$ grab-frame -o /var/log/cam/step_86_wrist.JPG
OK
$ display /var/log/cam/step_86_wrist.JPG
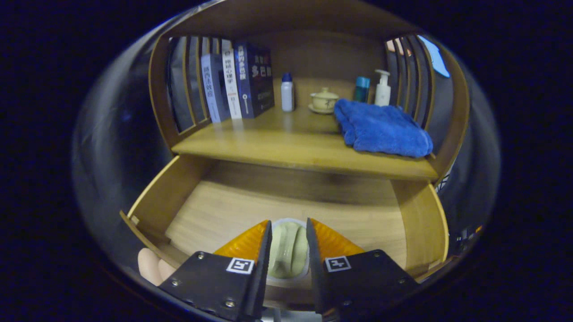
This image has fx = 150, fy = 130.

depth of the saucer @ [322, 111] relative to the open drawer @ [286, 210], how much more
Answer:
8.1cm
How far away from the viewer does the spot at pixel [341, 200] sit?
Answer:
28.1cm
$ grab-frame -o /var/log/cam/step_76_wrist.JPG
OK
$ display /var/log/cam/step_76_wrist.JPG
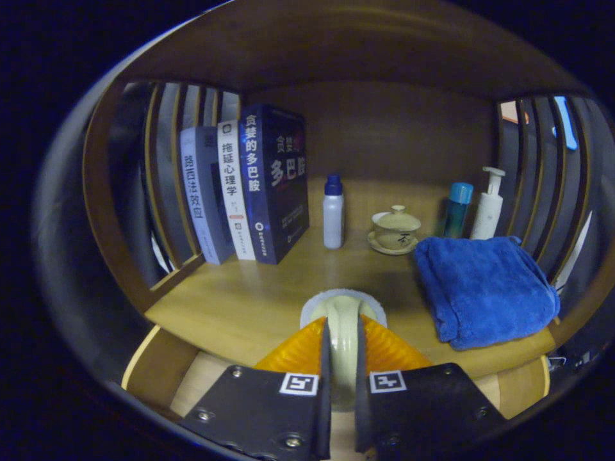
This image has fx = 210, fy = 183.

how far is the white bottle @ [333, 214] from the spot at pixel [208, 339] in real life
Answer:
26.3cm
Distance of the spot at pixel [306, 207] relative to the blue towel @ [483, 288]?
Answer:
34.8cm
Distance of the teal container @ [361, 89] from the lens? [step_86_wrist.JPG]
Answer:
30.5cm
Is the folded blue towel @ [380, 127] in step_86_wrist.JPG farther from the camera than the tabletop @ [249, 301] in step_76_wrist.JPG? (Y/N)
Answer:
N
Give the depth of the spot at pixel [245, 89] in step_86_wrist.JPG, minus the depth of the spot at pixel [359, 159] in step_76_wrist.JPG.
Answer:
-5.6cm
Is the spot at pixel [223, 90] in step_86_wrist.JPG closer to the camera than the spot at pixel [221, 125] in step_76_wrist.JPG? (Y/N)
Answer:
N
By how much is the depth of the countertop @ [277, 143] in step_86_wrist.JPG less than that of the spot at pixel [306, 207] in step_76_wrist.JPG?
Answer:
17.9cm
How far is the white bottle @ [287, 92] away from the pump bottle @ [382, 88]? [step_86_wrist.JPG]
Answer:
26.8cm
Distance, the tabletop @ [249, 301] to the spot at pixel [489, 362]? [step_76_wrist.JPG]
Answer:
28.7cm
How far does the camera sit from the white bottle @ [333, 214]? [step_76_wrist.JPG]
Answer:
32.3cm
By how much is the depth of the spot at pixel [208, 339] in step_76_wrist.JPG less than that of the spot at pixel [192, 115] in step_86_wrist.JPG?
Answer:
10.9cm
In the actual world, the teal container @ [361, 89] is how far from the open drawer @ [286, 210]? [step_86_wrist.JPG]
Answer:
39.1cm
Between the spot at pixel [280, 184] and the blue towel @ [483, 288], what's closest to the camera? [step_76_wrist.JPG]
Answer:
the blue towel @ [483, 288]
